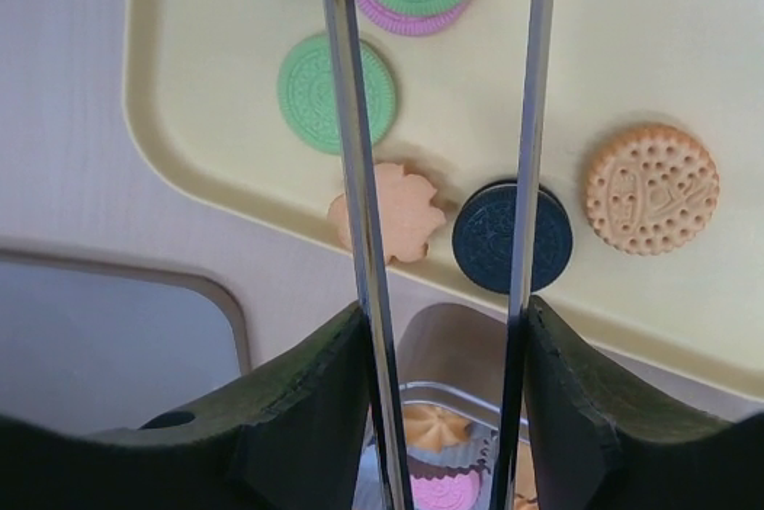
Is the tray near [753, 18] most distant from the left or right edge of the photo?
left
From the camera's view, is it untrue that the pink cookie near [443, 497] is not to the left of the tan round cookie near [654, 180]?
yes
Measuring horizontal pixel position from the image's left edge, is the pink cookie near [443, 497] nearer to that edge than the tan round cookie near [654, 180]?
yes
Trimming the image from the top edge downward, which of the pink cookie near [443, 497] or the tan round cookie near [654, 180] stays visible longer?
the pink cookie
